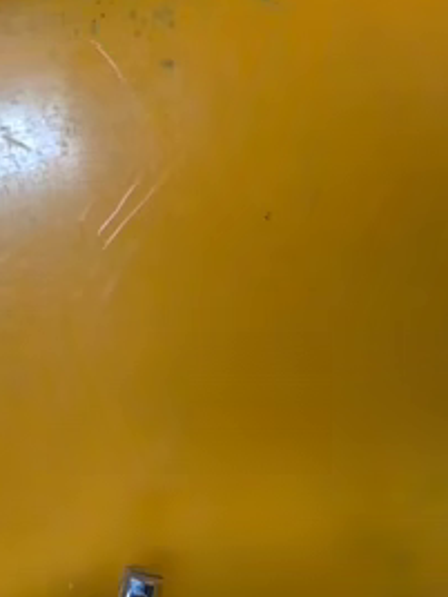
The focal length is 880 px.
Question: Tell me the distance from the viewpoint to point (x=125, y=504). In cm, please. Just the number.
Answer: 12.1

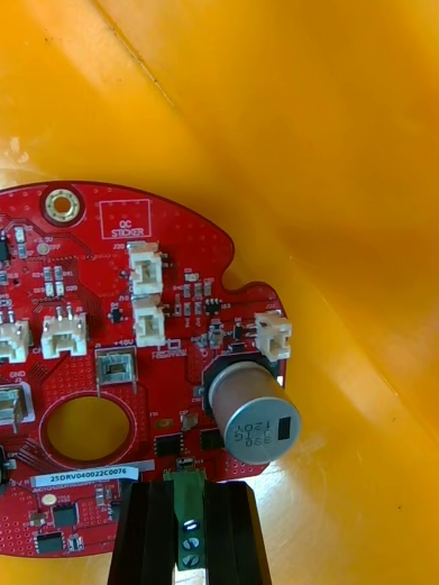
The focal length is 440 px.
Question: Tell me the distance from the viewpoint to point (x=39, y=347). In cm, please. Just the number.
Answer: 8.7

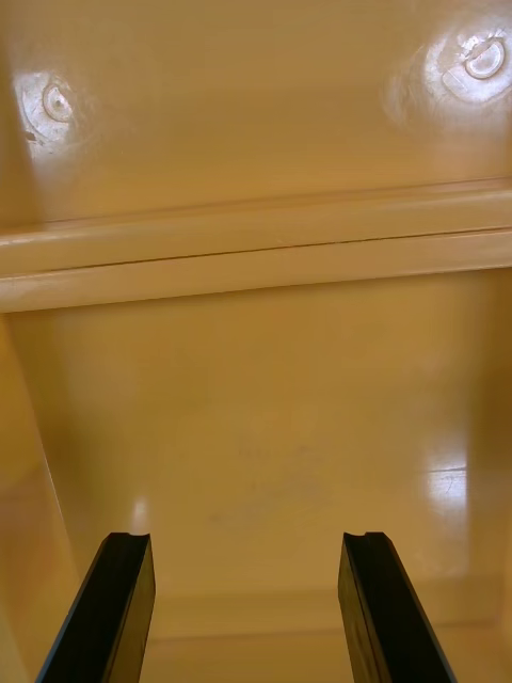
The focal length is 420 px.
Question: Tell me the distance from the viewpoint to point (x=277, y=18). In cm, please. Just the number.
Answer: 19.7

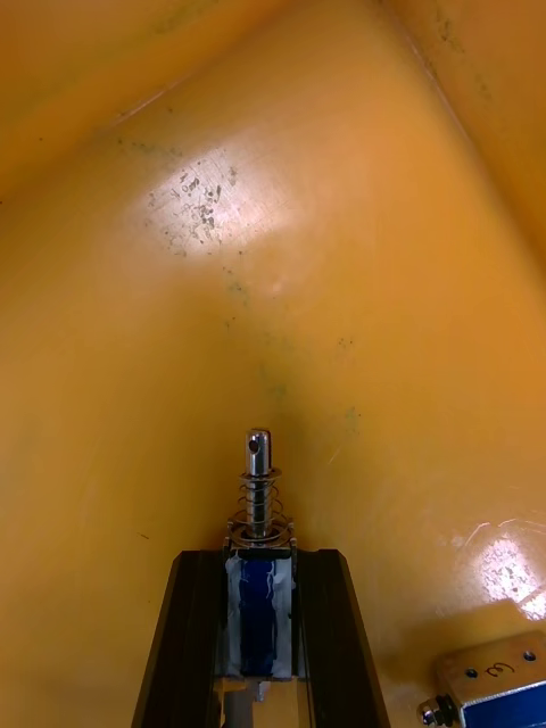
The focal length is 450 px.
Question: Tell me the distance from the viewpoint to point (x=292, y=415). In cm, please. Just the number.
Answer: 10.3

